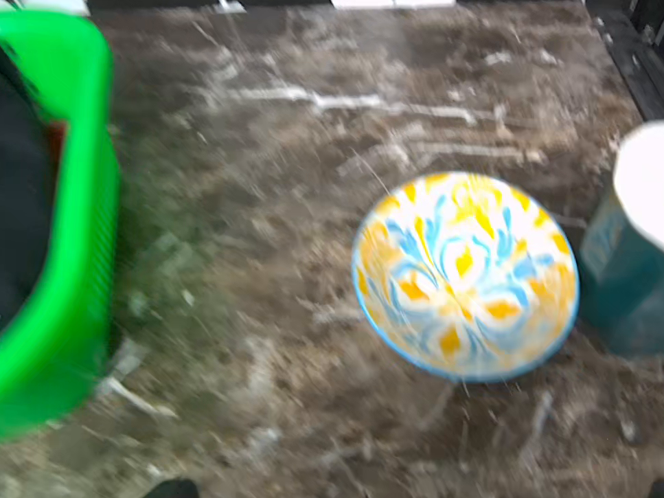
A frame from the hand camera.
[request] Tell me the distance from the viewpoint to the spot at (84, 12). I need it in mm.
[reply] 521 mm
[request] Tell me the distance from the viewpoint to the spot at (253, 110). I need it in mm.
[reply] 411 mm
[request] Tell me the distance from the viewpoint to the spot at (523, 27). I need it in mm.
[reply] 443 mm
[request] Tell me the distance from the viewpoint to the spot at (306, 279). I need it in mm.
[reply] 316 mm
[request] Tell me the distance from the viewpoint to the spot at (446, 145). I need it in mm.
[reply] 366 mm
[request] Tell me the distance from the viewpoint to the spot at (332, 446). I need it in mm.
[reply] 258 mm
